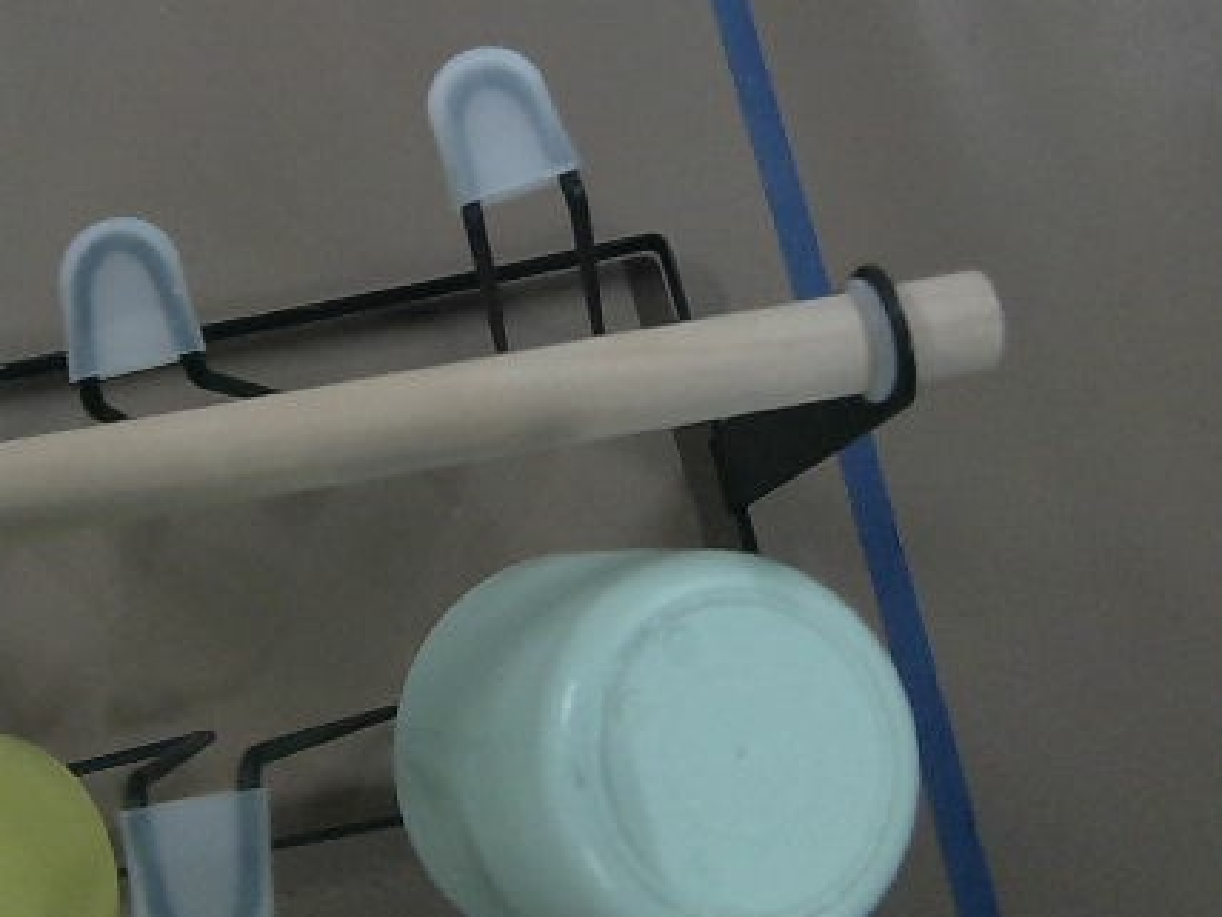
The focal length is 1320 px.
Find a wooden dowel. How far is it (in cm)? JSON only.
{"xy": [806, 352], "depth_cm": 17.9}
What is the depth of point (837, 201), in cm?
37.4
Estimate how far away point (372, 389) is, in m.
0.182
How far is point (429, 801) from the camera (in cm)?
24.3
